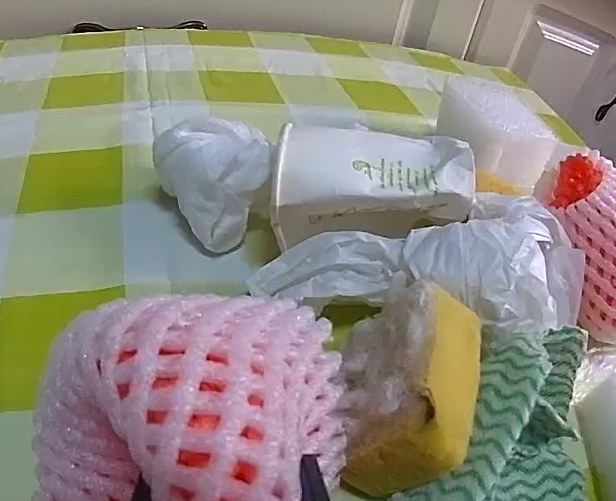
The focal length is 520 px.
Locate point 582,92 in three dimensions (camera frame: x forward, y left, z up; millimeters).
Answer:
(654, -393, 238)

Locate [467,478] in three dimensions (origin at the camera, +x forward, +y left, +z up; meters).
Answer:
(0.148, -0.052, -0.069)

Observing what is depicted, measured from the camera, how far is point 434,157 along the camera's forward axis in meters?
0.228

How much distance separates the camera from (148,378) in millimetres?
106

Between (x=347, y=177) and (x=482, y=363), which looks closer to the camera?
(x=482, y=363)

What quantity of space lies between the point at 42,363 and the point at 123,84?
0.243 meters

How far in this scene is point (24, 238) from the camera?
225mm

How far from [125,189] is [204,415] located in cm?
19.0

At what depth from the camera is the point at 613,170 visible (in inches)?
9.31

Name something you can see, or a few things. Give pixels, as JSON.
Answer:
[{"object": "pink foam net", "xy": [192, 414]}]

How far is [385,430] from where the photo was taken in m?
0.144

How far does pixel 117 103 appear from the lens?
0.332 metres

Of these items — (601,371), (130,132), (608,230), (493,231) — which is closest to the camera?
(493,231)

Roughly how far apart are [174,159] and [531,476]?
204 mm

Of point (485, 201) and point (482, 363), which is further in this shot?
point (485, 201)

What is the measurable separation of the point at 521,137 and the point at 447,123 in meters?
0.056

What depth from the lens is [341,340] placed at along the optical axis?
0.688 ft

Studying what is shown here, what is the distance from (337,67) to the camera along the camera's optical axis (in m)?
0.443
